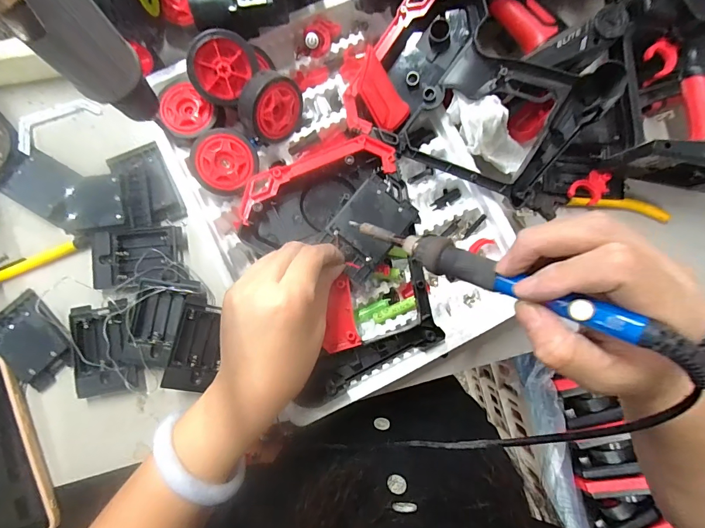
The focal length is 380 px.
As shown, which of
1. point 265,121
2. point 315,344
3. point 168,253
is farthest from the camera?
point 168,253

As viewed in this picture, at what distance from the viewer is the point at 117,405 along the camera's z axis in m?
0.35

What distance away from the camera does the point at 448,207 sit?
36.9 centimetres

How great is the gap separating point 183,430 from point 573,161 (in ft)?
1.44

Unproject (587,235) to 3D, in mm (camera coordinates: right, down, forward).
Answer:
(102, -12, 164)

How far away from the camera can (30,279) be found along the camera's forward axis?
362mm

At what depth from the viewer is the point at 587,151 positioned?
1.293 feet

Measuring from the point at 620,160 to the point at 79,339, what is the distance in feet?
1.74

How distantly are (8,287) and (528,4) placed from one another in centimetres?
56.0

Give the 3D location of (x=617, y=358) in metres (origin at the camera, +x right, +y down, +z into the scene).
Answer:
(0.124, 0.044, 0.177)

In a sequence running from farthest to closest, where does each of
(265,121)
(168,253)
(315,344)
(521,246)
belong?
(168,253) > (265,121) > (315,344) > (521,246)

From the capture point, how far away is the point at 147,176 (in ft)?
1.20

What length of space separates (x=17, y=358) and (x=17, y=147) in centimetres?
20.3

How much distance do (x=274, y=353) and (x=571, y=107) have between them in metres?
0.33

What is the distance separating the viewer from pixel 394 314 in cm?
33.7

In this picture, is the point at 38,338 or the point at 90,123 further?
the point at 90,123

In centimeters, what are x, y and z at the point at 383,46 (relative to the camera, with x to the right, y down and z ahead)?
(2.7, -19.0, 32.9)

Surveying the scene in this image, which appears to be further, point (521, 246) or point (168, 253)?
point (168, 253)

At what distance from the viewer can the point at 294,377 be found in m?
0.24

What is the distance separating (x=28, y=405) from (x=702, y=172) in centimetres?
66.4

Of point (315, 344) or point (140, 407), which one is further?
point (140, 407)

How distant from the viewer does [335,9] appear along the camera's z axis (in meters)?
0.37

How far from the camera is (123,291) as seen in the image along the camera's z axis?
354 mm
